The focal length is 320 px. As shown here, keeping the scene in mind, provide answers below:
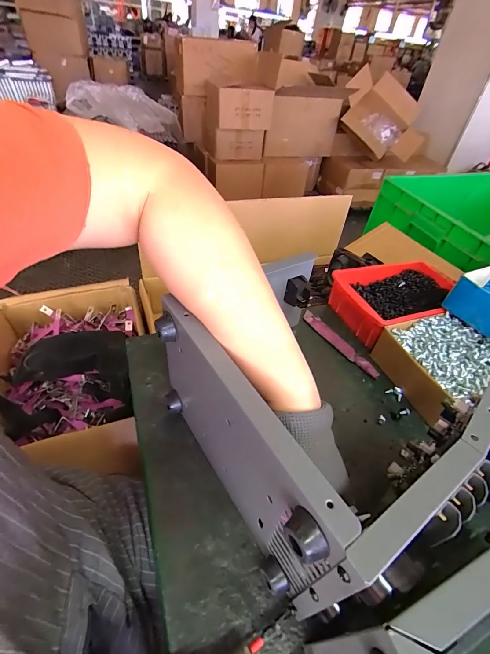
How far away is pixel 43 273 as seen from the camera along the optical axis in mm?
1778

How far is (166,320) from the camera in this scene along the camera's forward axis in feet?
0.859

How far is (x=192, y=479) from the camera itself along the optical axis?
307 millimetres

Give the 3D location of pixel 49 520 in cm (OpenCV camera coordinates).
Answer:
(-16.2, 16.1, 26.2)

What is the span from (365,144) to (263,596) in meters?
2.869

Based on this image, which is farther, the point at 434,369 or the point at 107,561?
the point at 434,369

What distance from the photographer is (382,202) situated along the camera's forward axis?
0.980 meters

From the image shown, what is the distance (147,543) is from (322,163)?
2837 millimetres

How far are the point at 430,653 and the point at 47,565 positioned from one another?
0.860 feet

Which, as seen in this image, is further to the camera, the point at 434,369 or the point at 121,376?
the point at 121,376

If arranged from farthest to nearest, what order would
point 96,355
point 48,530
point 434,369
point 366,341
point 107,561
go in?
point 96,355
point 366,341
point 434,369
point 107,561
point 48,530

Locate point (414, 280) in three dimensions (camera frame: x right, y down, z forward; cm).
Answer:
(29.2, -8.1, 54.4)

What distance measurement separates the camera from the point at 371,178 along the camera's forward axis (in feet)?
8.009

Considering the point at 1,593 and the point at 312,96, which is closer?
the point at 1,593

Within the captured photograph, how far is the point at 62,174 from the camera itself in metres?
0.179

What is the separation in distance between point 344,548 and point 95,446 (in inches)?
16.81

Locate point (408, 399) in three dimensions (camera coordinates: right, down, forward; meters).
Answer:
(0.206, 0.092, 0.398)

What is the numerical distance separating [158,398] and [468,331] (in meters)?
0.412

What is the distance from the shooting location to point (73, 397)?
0.616 m

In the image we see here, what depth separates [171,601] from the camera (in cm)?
23.9

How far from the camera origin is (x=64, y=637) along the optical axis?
0.248 meters

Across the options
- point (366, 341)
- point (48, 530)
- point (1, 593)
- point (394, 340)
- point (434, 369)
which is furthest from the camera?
point (366, 341)
